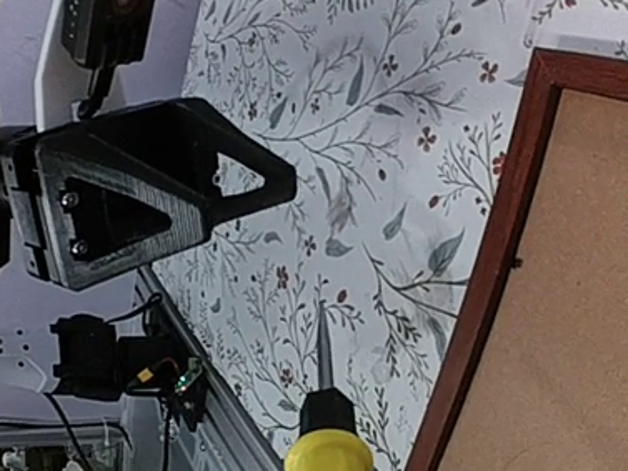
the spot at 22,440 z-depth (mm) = 801
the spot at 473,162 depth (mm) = 279
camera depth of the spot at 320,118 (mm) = 407
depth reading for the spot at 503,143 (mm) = 262
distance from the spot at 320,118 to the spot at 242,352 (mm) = 219
